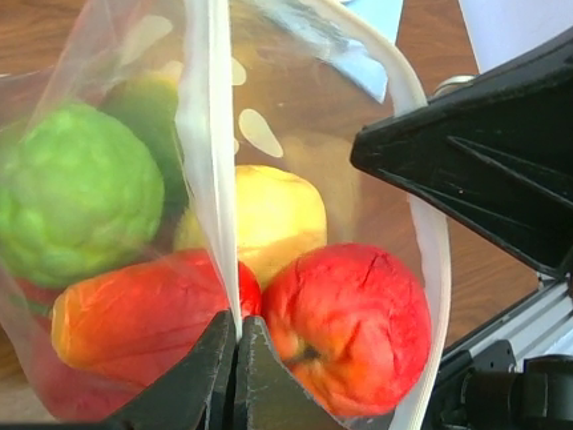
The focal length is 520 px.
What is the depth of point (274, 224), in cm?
22.0
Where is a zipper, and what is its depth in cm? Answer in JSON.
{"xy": [214, 169], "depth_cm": 12.2}
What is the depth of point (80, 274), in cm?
20.9
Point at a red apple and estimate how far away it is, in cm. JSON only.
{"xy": [354, 321], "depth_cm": 18.1}
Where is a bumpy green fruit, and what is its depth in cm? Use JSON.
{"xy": [68, 193], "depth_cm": 20.0}
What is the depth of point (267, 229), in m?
0.218
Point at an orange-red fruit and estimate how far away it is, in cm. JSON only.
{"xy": [134, 321], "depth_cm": 18.6}
